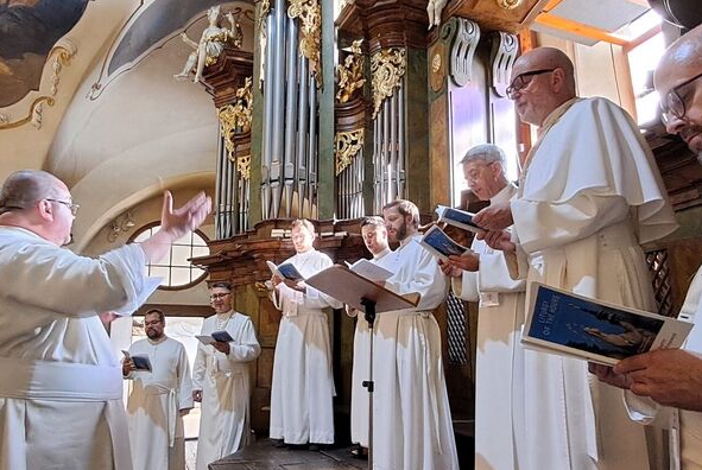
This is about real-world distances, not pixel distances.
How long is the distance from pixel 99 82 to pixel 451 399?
7927 mm

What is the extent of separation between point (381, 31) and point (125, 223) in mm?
8268

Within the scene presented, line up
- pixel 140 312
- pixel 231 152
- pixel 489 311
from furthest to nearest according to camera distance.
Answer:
1. pixel 140 312
2. pixel 231 152
3. pixel 489 311

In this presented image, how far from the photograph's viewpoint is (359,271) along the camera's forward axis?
3256 mm

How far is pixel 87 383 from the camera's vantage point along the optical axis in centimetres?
261

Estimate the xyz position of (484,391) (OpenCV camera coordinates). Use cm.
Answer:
(65, 76, 303)

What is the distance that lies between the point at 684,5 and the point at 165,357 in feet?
19.3

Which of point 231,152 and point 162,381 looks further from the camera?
point 231,152

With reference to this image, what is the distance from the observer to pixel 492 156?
3202mm

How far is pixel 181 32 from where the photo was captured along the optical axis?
10.5 metres

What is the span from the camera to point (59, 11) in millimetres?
9381

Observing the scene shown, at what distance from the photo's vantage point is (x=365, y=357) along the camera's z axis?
4.55 m

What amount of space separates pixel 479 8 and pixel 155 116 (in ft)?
25.6

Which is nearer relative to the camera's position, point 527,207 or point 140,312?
point 527,207

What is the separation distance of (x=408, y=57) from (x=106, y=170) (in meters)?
7.39

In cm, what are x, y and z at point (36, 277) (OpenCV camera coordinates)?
(-113, 15, 242)

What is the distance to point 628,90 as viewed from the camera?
656 cm

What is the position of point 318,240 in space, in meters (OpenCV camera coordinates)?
(-0.30, 0.05, 6.24)

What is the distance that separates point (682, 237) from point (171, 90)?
1056 centimetres

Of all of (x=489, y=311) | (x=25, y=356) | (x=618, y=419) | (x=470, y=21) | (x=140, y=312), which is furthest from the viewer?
(x=140, y=312)

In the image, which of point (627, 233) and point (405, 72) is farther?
point (405, 72)

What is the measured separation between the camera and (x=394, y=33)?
21.6 ft

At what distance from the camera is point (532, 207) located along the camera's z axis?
6.43ft
